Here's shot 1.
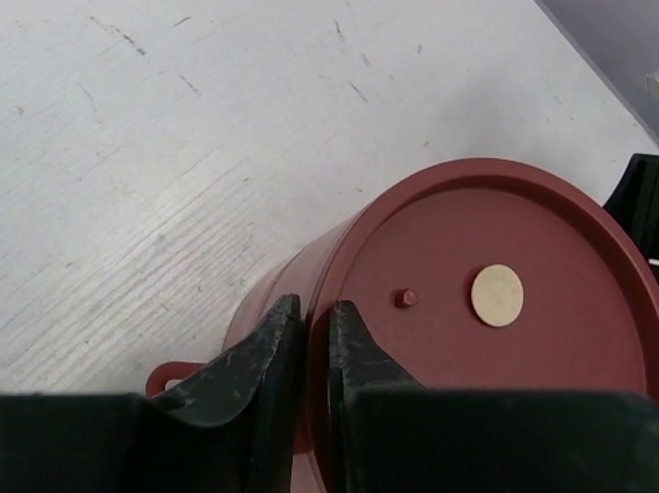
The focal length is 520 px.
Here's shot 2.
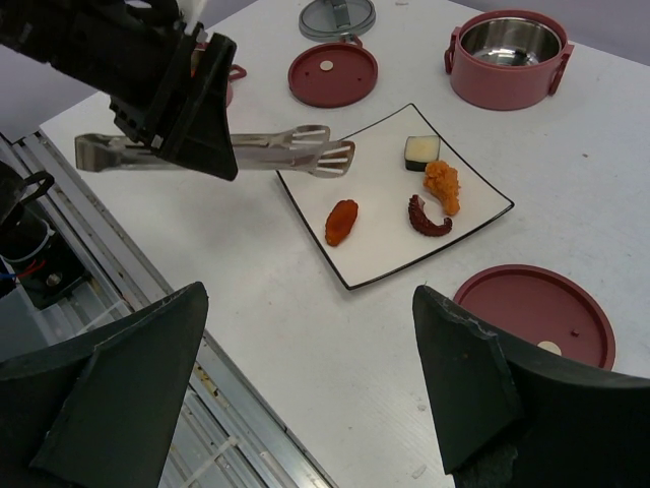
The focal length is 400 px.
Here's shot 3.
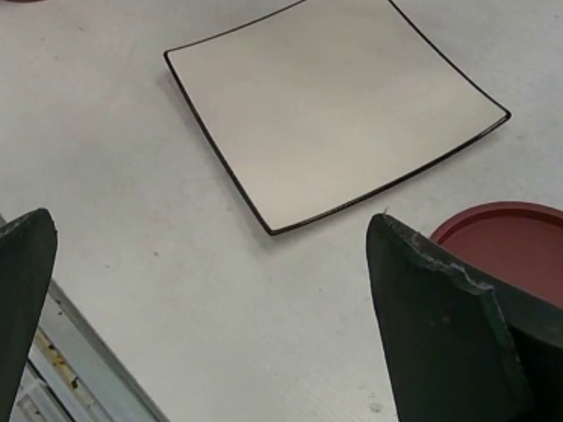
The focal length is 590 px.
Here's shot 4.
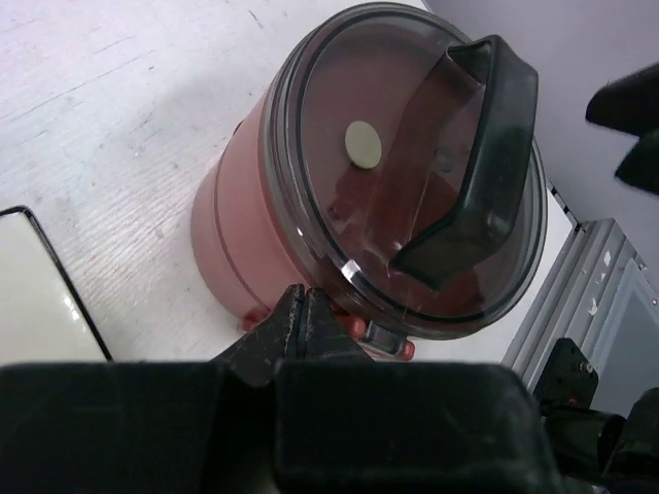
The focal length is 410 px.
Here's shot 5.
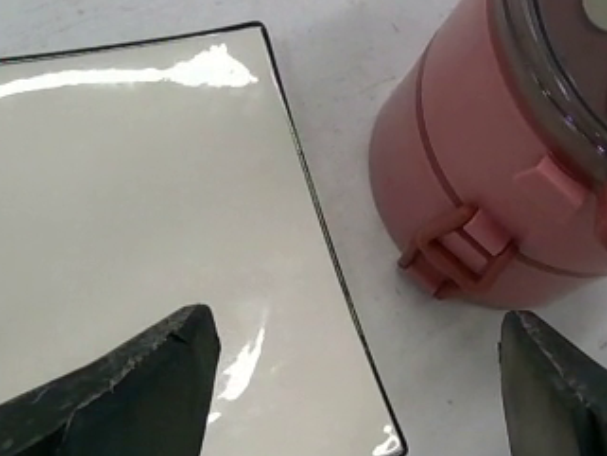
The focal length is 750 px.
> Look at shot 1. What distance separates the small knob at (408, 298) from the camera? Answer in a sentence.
From the look of it, the small knob at (408, 298) is 16.2 cm from the camera.
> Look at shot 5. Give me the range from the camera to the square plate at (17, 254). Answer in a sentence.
The estimated depth of the square plate at (17, 254) from the camera is 32.4 cm.
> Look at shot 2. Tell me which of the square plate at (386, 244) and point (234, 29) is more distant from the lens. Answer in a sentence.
Of the square plate at (386, 244) and point (234, 29), the camera is farther from point (234, 29).
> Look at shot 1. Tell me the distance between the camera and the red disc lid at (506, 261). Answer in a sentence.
The image puts the red disc lid at (506, 261) at a depth of 17.9 cm.
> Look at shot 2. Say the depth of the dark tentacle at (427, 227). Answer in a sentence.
The dark tentacle at (427, 227) sits 44.6 cm from the camera.
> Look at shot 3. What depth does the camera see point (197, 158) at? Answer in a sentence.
Point (197, 158) sits 49.3 cm from the camera.
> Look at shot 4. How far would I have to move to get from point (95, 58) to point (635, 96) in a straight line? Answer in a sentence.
The distance from point (95, 58) to point (635, 96) is 28.5 cm.
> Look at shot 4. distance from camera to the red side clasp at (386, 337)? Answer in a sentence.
From where the picture was taken, the red side clasp at (386, 337) is about 15.8 cm away.
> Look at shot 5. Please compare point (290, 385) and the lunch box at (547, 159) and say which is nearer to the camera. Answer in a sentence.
Of point (290, 385) and the lunch box at (547, 159), the shallower in depth is the lunch box at (547, 159).
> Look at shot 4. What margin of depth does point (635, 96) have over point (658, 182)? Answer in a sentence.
Depth-wise, point (635, 96) exceeds point (658, 182) by 2.7 cm.
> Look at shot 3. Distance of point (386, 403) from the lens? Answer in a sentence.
Looking through the camera, point (386, 403) is about 39.2 cm away.
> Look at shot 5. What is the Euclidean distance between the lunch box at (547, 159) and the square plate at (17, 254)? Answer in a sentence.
As the crow flies, the lunch box at (547, 159) to the square plate at (17, 254) is 21.9 cm.
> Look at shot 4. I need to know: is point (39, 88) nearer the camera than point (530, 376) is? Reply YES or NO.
YES
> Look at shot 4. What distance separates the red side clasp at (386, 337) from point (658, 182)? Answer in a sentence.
The estimated distance from point (658, 182) to the red side clasp at (386, 337) is 9.8 cm.
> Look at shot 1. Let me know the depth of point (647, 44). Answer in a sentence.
Point (647, 44) lies at roughly 42.0 cm from the camera.
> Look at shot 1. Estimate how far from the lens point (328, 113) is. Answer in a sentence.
The camera depth at point (328, 113) is 31.9 cm.
